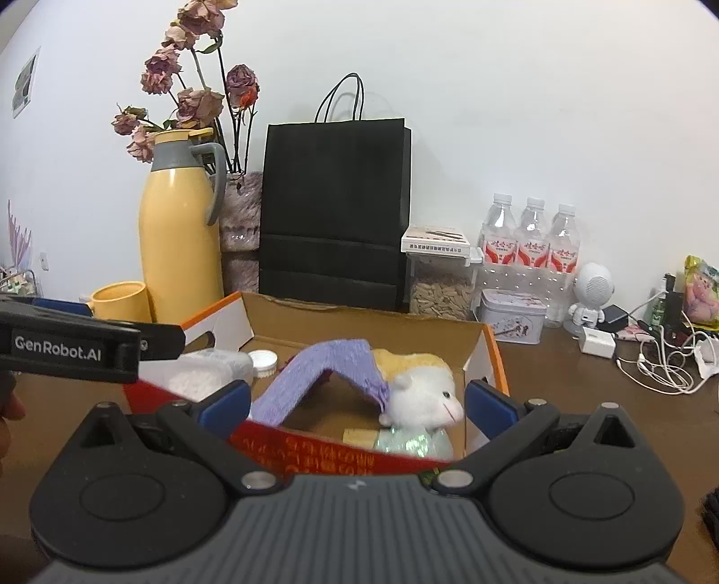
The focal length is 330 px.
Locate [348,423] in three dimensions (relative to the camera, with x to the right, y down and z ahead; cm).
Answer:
(-1.1, 11.9, 31.1)

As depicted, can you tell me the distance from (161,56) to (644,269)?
0.974 meters

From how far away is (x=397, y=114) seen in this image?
54.8cm

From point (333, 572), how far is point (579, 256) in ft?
2.181

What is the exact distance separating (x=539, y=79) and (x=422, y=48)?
0.749 feet

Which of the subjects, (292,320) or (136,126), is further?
(136,126)

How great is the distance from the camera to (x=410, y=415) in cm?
23.7

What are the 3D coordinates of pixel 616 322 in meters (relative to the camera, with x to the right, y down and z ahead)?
(0.486, 0.041, 0.494)

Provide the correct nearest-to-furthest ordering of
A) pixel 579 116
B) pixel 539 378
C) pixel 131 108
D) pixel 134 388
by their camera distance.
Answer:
pixel 134 388
pixel 539 378
pixel 579 116
pixel 131 108

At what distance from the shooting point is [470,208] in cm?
57.0

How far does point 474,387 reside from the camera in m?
0.125

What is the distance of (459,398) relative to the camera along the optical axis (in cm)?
34.8

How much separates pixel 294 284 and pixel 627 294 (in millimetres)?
664

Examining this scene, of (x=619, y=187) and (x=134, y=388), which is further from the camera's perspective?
(x=619, y=187)

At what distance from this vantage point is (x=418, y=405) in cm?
23.8

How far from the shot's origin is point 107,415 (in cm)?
6.8

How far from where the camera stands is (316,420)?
313 millimetres

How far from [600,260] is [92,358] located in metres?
0.719

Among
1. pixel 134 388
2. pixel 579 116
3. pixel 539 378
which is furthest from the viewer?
pixel 579 116

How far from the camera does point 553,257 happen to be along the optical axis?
0.508 metres

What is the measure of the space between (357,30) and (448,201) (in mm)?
396

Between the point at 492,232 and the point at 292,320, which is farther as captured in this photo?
the point at 492,232

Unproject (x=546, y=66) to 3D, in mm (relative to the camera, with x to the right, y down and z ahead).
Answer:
(351, -438, 437)
